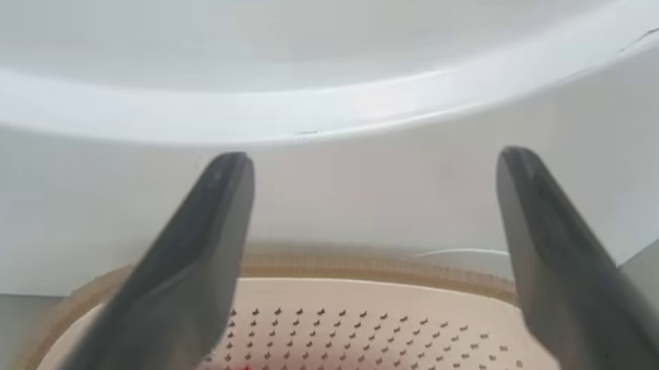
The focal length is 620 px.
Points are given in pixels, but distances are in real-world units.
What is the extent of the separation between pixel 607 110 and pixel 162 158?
20.1cm

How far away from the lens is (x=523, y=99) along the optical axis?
0.823 ft

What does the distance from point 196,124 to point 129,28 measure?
0.051 meters

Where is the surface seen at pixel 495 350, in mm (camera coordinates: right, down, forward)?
(97, 96, 362)

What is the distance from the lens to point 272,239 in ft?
1.179

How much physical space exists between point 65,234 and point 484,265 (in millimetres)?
251

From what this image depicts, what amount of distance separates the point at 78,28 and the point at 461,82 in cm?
15.5

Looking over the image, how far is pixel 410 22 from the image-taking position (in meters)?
0.240

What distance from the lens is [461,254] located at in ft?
1.263

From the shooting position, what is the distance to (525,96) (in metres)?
0.250

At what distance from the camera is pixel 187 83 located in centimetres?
26.9

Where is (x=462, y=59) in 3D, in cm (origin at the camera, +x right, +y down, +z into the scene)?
(5.6, -5.1, 24.9)

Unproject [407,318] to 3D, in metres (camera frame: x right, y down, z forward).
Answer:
(0.049, 0.083, 0.391)

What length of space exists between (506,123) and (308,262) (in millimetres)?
148

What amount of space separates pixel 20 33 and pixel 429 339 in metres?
0.288

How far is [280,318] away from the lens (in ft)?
1.299

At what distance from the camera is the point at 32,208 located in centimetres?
33.0

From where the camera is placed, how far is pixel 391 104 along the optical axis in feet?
0.863

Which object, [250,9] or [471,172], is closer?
[250,9]
